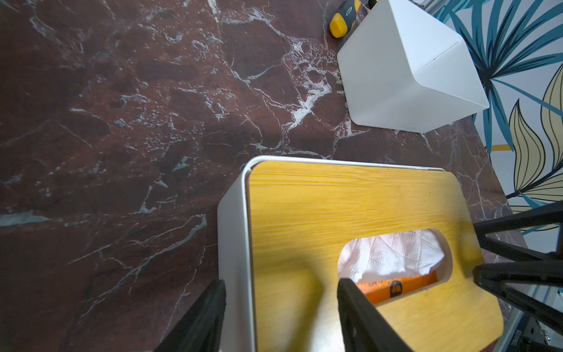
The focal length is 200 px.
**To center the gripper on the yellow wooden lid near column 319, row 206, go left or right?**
Right.

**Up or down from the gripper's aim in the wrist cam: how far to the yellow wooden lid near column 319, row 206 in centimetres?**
2.2 centimeters up.

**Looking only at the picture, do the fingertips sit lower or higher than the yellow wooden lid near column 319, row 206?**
Lower.

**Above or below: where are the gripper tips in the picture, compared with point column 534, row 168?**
Below.

